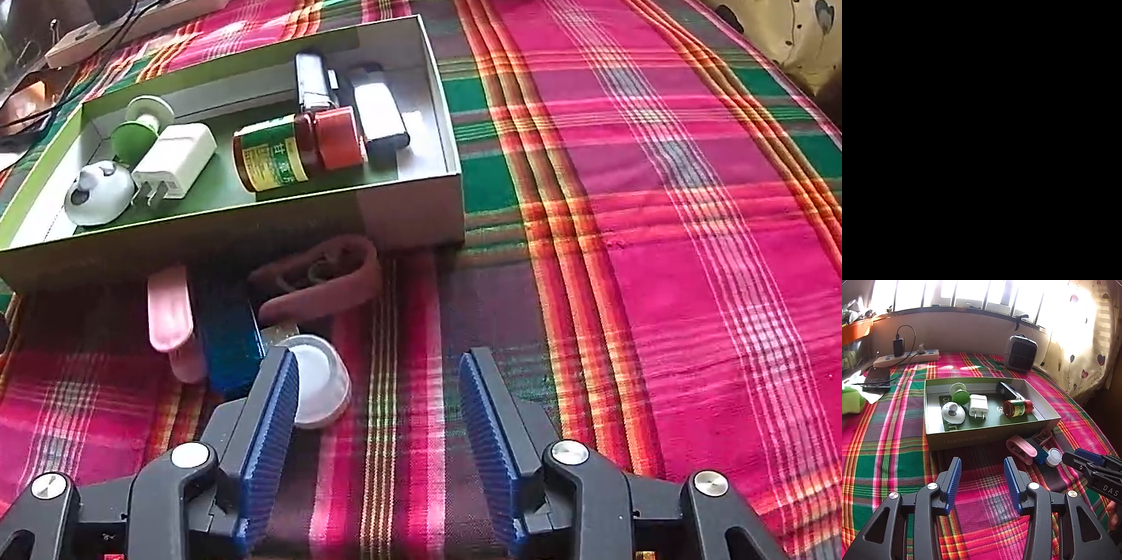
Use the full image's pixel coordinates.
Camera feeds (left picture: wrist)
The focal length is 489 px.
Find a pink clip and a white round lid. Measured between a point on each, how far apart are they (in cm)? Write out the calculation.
Pink clip: pixel (172, 322), depth ~ 16.0 cm
White round lid: pixel (322, 379), depth ~ 14.4 cm
Difference across the image ~ 5.7 cm
Depth difference = 16.0 - 14.4 = 1.6 cm
Total distance = sqrt(difference across the image**2 + depth difference**2) = sqrt(5.7**2 + 1.6**2) = 5.9 cm
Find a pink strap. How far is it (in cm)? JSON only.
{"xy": [328, 279], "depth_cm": 17.7}
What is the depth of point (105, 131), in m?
0.307
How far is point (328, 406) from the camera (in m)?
0.144
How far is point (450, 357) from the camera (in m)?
0.158
